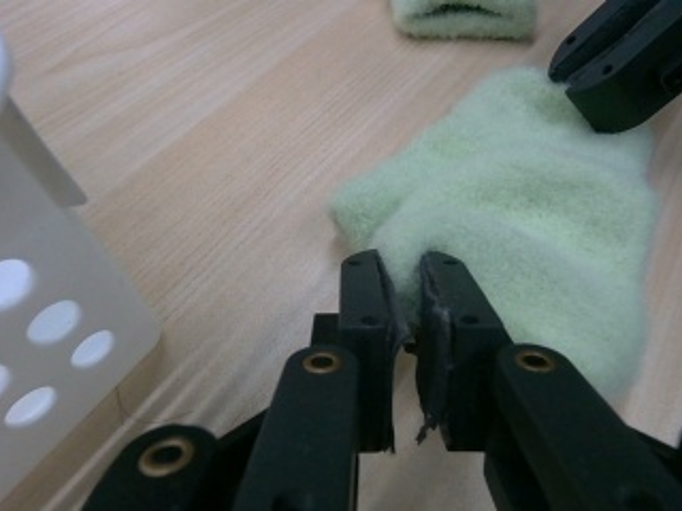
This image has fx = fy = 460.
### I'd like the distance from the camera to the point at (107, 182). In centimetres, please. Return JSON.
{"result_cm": 15.7}

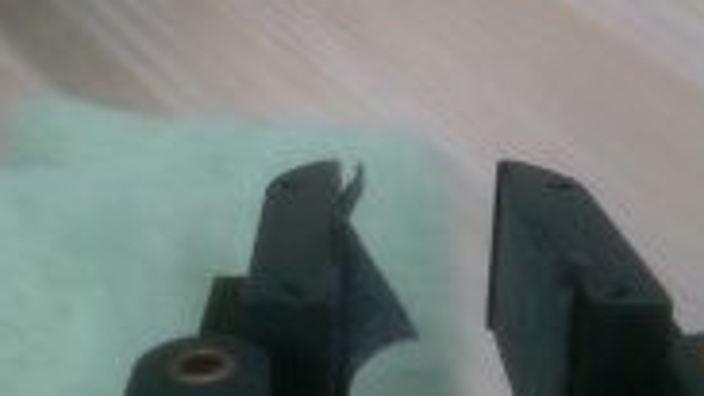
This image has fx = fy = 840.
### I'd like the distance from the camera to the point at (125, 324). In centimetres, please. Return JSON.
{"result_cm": 13.2}

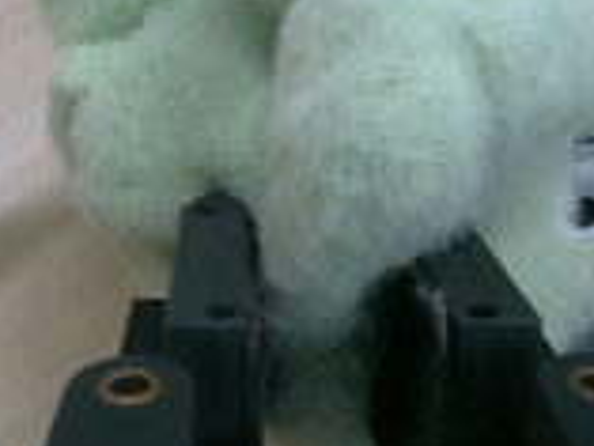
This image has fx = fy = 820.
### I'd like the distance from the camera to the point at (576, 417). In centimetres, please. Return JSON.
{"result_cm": 5.9}

